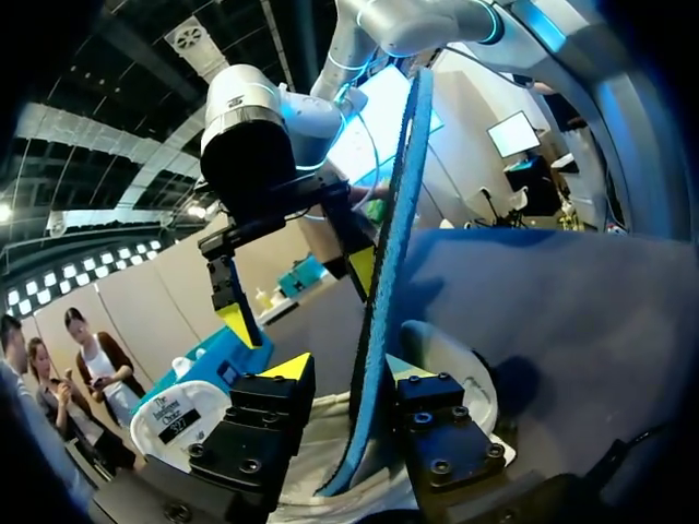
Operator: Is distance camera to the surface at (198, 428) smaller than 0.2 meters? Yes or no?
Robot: yes
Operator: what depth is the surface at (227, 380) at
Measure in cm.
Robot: Estimated at 36.9 centimeters.
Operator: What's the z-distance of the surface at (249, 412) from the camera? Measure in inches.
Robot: About 2.7 inches.
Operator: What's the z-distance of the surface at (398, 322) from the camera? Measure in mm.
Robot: The surface at (398, 322) sits about 375 millimeters away.
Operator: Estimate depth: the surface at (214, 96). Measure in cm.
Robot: Somewhere near 19.0 centimeters.
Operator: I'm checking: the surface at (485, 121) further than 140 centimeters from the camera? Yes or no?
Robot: yes
